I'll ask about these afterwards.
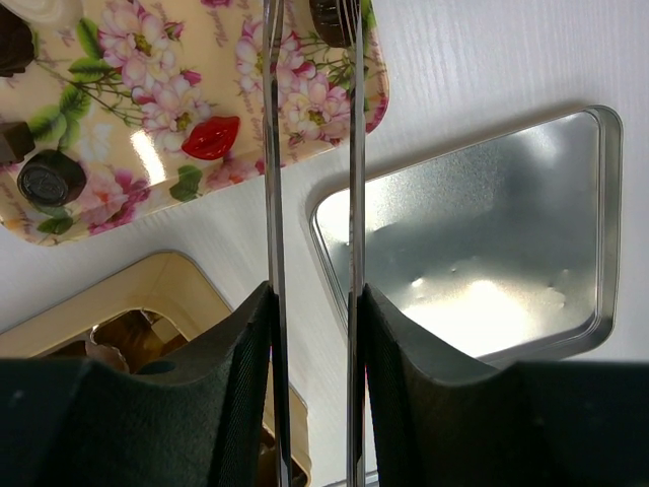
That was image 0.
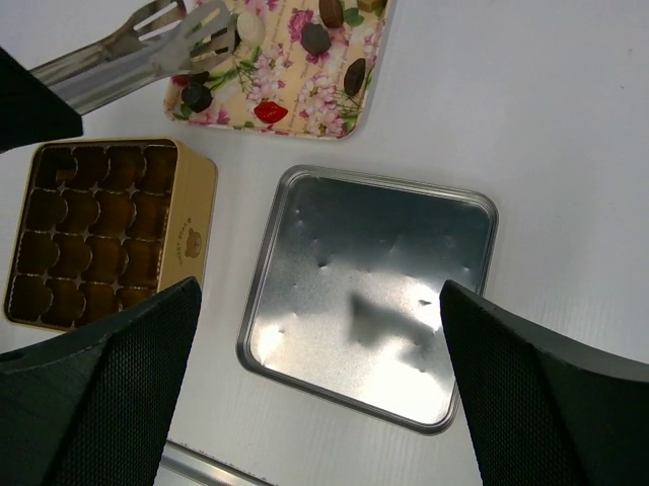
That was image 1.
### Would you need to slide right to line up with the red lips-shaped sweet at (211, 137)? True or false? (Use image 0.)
false

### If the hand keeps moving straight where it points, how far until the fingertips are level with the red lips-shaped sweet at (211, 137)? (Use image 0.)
3.6 inches more.

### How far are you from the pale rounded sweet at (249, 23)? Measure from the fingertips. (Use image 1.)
It measures 13.4 inches.

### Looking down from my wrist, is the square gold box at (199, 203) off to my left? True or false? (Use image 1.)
true

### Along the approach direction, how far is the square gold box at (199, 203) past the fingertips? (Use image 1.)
Estimated 7.0 inches.

